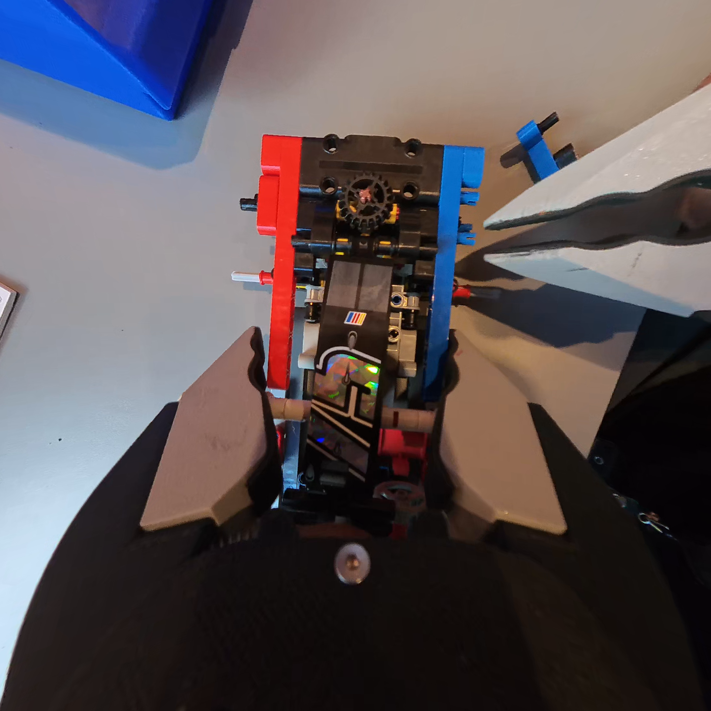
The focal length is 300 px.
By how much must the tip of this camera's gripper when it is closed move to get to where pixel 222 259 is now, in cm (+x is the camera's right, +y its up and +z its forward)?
(-7.5, 4.0, 1.7)

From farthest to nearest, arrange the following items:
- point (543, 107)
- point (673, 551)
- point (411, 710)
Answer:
point (673, 551) → point (543, 107) → point (411, 710)

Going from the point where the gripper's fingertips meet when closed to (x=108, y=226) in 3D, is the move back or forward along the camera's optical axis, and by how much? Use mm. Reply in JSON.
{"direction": "forward", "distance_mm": 19}

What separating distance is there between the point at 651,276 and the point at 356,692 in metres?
0.126

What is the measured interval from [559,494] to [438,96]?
195 millimetres

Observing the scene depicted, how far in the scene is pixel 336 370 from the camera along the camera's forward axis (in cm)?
10.1

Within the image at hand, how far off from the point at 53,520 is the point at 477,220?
0.995ft

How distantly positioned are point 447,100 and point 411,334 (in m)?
0.137

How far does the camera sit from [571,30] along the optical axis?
15.6 centimetres

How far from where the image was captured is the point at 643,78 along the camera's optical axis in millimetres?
156

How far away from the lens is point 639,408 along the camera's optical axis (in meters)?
0.235

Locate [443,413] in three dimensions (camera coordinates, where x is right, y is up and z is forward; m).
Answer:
(0.025, -0.017, 0.084)

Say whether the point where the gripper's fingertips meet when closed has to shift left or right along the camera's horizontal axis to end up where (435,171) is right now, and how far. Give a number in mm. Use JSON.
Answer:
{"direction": "right", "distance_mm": 31}

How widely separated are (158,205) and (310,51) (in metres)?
0.119

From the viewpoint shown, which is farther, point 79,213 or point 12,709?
point 79,213

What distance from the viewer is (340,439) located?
102 mm

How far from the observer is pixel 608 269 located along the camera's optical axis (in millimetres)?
95

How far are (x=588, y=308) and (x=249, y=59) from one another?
0.230m

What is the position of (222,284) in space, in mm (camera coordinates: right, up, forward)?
(-76, 40, 170)

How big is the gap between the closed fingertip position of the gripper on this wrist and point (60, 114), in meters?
0.207

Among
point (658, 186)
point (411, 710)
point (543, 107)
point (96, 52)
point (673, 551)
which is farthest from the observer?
point (673, 551)

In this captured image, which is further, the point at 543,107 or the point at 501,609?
the point at 543,107

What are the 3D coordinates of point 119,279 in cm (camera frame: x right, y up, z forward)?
(-13.6, 4.4, 17.2)

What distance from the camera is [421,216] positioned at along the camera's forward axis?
11.6cm

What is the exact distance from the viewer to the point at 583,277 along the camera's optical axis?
0.334 ft

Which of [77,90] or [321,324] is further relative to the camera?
[77,90]

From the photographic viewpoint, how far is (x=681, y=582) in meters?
0.185
